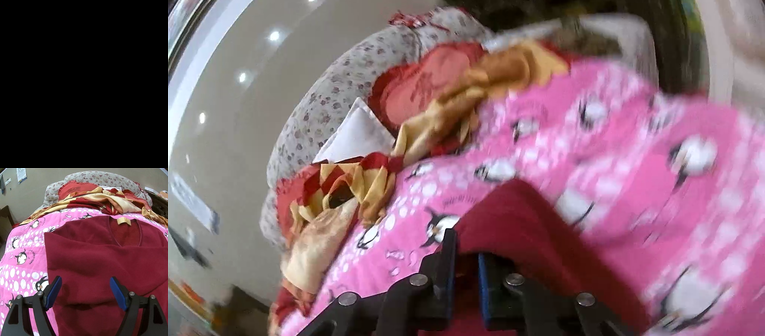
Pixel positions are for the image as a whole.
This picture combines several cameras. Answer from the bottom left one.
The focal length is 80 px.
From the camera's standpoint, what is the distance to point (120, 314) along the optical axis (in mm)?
94

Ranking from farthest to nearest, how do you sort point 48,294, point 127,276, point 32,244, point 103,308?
1. point 32,244
2. point 127,276
3. point 103,308
4. point 48,294

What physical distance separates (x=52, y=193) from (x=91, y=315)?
3.076 ft

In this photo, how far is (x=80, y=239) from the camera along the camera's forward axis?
0.184 metres

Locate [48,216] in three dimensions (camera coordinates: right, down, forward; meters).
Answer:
(-0.123, -0.125, 0.239)

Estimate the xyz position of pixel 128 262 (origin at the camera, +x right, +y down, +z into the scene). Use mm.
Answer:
(100, 23, 155)

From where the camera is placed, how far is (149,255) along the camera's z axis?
15.6 cm

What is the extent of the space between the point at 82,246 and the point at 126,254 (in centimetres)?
10.1

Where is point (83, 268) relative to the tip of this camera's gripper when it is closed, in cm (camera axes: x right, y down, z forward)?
(-0.3, -1.3, 1.1)

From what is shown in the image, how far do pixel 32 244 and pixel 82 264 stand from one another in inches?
6.55

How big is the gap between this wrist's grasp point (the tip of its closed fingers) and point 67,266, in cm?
3.9

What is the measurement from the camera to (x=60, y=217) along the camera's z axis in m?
0.232

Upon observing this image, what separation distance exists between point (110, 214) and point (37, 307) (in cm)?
29.4

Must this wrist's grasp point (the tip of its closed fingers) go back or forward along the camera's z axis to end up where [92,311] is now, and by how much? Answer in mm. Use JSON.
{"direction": "back", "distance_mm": 23}

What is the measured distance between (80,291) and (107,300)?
0.050 m

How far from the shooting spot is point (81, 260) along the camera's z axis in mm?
141

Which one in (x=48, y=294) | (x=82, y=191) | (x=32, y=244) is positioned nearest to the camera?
(x=48, y=294)

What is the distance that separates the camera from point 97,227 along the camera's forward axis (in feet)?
0.625

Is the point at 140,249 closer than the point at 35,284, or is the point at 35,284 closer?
the point at 35,284

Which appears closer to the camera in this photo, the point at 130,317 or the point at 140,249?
the point at 130,317

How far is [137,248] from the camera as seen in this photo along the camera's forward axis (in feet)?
0.554

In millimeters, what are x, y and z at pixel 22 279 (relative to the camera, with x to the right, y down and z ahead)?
(-144, 61, 136)

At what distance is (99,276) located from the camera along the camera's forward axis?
5.32 inches

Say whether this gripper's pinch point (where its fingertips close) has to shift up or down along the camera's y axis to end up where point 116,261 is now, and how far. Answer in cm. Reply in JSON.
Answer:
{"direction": "up", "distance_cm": 2.4}

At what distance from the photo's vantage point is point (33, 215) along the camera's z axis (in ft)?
1.075

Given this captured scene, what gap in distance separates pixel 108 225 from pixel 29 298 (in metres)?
0.218

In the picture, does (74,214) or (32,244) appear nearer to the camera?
(32,244)
